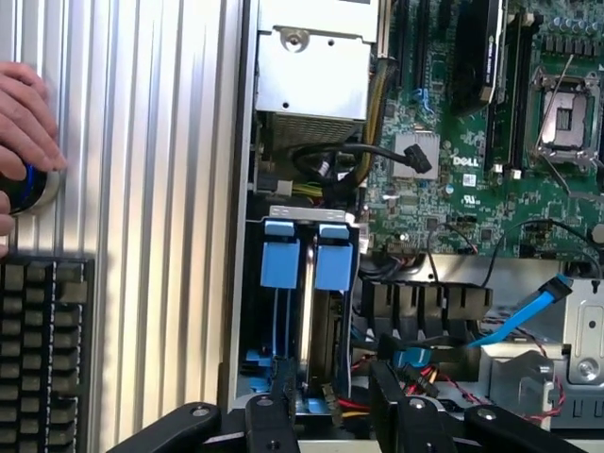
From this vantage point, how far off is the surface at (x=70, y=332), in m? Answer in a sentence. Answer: In this image, the depth of the surface at (x=70, y=332) is roughly 0.327 meters.
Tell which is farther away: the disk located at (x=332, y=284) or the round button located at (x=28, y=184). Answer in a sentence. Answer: Between the disk located at (x=332, y=284) and the round button located at (x=28, y=184), the more distant from the lens is the round button.
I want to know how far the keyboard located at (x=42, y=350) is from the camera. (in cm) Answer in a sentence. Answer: The keyboard located at (x=42, y=350) lies at roughly 32.5 centimeters from the camera.
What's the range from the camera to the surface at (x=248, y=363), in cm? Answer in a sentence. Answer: From the lens, the surface at (x=248, y=363) is about 25.8 centimeters away.
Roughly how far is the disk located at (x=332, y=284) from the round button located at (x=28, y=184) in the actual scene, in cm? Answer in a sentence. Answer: The 3D distance between the disk located at (x=332, y=284) and the round button located at (x=28, y=184) comes to 28.9 centimeters.
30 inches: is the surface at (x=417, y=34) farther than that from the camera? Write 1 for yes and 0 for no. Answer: 0
